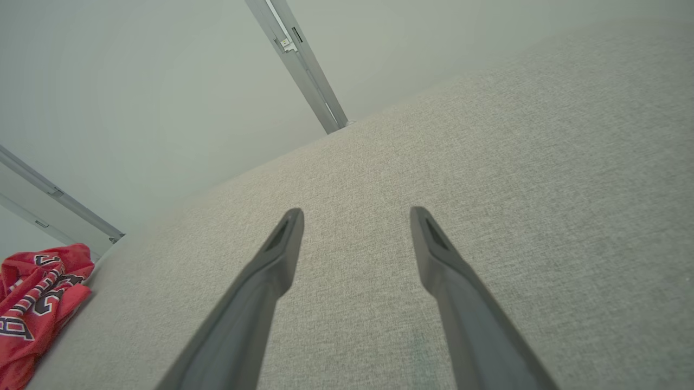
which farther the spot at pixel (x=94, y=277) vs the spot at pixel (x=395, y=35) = The spot at pixel (x=395, y=35)
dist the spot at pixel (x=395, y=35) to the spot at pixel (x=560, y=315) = 64 centimetres
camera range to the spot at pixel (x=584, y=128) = 21 centimetres
